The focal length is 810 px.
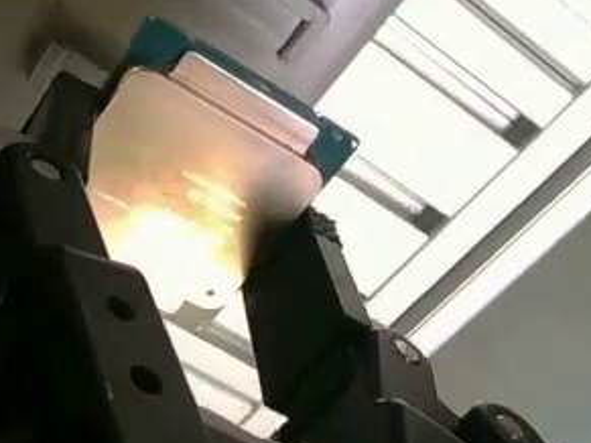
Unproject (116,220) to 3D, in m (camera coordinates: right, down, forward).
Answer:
(-0.032, 0.000, 0.143)

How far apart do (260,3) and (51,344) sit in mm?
149

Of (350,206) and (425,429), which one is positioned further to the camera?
(350,206)

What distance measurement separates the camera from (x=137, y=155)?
0.449 feet

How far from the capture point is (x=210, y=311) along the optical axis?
159 mm

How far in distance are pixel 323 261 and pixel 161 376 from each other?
0.207 ft

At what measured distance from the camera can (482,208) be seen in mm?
277

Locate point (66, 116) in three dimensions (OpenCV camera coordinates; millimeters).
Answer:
(-38, -17, 129)

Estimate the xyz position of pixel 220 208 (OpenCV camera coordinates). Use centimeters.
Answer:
(-1.4, -0.2, 14.5)

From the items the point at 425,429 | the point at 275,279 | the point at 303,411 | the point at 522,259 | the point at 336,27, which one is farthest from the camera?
the point at 522,259

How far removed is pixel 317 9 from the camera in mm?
214

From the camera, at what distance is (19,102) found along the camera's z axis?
22.5cm

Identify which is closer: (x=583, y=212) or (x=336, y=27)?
(x=336, y=27)

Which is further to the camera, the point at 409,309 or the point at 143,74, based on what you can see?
the point at 409,309

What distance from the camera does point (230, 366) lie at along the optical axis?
29.9 cm

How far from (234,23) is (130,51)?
0.296 feet

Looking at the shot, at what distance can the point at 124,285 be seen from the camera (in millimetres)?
90

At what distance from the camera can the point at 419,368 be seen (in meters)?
0.123

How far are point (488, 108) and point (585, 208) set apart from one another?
5.2cm

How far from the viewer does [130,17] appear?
0.711 feet

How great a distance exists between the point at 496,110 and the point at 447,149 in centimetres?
1.8

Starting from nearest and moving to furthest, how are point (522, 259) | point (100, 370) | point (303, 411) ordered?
point (100, 370) < point (303, 411) < point (522, 259)

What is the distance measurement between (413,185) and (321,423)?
16.1cm
